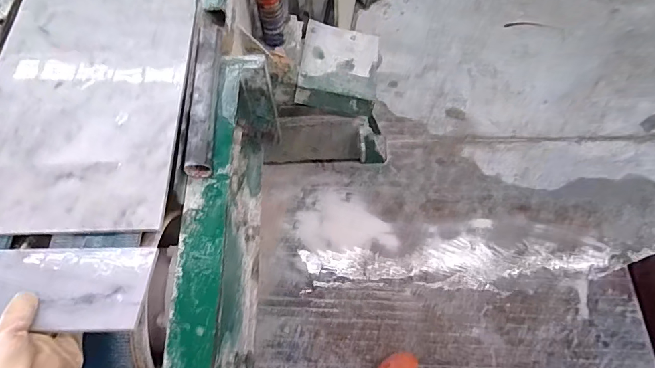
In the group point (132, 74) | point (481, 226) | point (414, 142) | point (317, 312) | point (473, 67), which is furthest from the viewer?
point (473, 67)

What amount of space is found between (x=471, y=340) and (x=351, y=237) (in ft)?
1.530

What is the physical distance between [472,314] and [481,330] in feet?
0.161

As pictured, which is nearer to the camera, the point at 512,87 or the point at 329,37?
the point at 329,37

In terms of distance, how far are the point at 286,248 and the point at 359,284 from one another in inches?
10.23

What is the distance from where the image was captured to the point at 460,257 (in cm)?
123.9

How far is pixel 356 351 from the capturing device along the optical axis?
3.597 ft

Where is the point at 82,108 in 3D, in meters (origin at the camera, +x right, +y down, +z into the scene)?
(-0.361, -0.111, 0.568)

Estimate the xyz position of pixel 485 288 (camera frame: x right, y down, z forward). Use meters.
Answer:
(0.481, 0.320, 1.186)

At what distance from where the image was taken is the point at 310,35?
1173mm

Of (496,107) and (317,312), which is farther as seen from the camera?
(496,107)

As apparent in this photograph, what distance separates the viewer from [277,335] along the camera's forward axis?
3.663ft

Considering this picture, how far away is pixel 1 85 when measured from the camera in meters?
0.589

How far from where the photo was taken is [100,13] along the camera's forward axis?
2.165ft

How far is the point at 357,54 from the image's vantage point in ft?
3.844

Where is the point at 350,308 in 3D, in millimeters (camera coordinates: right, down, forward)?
(69, 376, 1155)

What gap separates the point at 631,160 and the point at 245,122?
1389 mm

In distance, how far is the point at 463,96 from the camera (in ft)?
5.039

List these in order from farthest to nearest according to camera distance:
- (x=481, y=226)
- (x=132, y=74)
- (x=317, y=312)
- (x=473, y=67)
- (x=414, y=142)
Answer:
(x=473, y=67)
(x=414, y=142)
(x=481, y=226)
(x=317, y=312)
(x=132, y=74)

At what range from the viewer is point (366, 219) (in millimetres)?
1304

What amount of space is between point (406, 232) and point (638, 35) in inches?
54.27

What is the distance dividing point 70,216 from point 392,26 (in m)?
1.539
